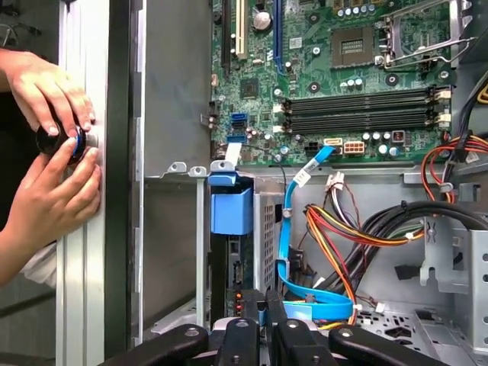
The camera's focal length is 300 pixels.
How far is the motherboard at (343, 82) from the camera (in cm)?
30.2
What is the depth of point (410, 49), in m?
0.29
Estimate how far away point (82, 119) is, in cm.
41.6
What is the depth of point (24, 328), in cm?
132.6
